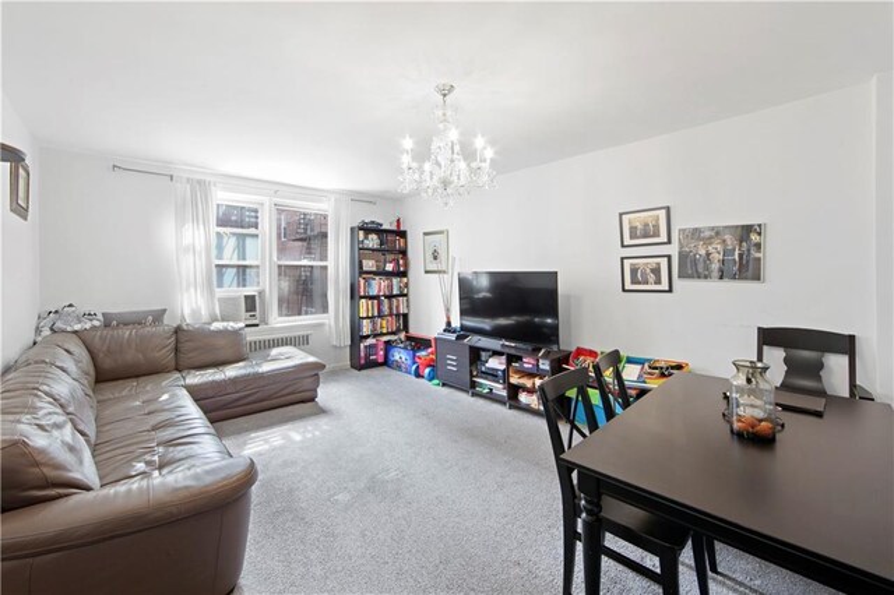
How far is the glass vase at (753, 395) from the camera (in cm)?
140.4
